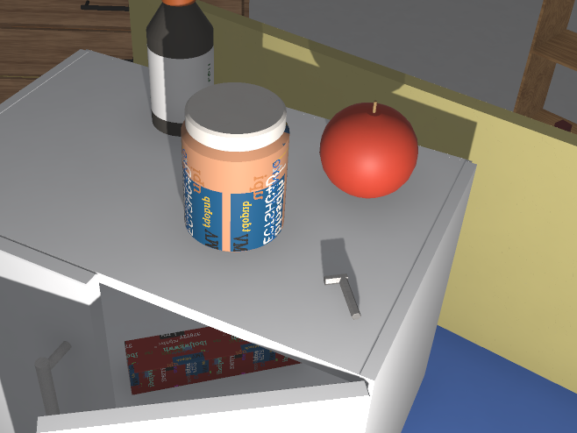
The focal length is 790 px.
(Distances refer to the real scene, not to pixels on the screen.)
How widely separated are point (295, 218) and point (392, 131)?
4.17 inches

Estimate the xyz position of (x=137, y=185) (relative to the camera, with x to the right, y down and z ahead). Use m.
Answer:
(-0.129, -0.027, 0.674)

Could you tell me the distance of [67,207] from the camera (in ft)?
2.12

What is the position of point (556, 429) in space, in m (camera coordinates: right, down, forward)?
(0.291, 0.231, 0.870)

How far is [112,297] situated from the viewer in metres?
0.97

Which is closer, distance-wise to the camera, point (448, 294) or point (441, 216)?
point (441, 216)

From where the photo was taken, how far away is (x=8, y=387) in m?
0.73

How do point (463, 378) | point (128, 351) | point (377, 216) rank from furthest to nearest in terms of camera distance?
point (463, 378)
point (128, 351)
point (377, 216)

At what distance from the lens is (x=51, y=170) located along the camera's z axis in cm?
68.4

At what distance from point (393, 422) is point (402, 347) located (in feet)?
0.49

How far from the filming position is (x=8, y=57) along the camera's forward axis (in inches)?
74.51

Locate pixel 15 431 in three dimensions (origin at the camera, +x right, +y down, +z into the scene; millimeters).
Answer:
(-268, 211, 779)

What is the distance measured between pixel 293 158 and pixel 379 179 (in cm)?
10.9

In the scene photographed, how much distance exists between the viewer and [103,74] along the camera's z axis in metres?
0.81

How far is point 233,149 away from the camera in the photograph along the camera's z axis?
1.806ft

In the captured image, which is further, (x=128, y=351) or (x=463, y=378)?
(x=463, y=378)

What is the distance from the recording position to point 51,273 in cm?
59.1

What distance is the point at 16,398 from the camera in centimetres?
73.6

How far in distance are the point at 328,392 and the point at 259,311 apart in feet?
0.27

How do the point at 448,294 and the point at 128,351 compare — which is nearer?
the point at 128,351

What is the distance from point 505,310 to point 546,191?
17.4 centimetres

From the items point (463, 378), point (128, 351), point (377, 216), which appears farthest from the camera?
point (463, 378)

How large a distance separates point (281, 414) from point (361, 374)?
60 mm
